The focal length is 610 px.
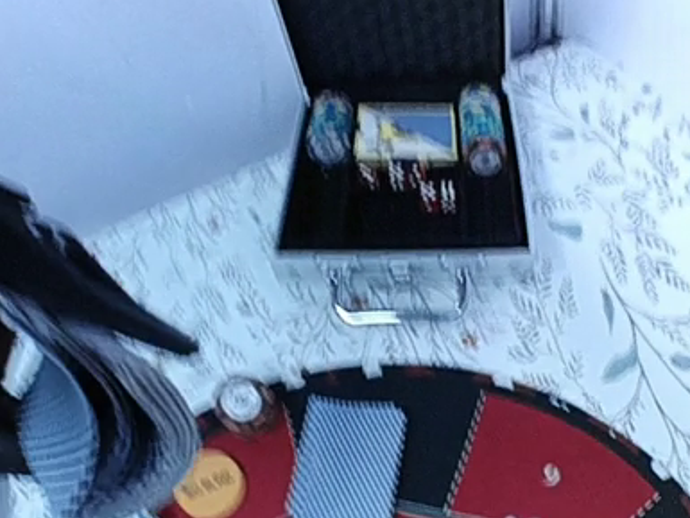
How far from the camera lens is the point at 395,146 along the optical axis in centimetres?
54.0

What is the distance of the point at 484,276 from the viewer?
0.471 m

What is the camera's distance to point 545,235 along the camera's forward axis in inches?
19.24

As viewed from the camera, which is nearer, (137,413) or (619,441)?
(137,413)

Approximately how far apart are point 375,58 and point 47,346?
0.495m

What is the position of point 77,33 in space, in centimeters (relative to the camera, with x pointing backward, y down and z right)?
(-48.4, -20.3, -23.6)

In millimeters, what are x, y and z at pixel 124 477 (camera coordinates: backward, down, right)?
(-130, 52, -51)

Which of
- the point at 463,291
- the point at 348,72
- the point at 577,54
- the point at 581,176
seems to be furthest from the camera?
the point at 577,54

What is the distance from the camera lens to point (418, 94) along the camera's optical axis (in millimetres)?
573

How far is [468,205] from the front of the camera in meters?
0.503

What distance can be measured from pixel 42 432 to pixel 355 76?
50.5 cm

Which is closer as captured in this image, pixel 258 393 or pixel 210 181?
pixel 258 393

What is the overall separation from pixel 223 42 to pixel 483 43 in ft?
0.809

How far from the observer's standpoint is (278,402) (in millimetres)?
428

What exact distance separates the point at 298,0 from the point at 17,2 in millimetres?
250

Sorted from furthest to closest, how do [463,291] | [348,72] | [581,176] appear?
[348,72]
[581,176]
[463,291]

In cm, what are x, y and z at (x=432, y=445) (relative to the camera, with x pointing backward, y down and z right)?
(-39.3, 12.4, 6.0)

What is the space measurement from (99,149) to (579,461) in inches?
20.15

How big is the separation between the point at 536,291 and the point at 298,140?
0.254 m

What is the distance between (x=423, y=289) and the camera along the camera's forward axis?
47.0cm

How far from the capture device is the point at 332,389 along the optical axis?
1.411 feet

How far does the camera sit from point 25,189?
56.3 cm

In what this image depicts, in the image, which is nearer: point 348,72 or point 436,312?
point 436,312
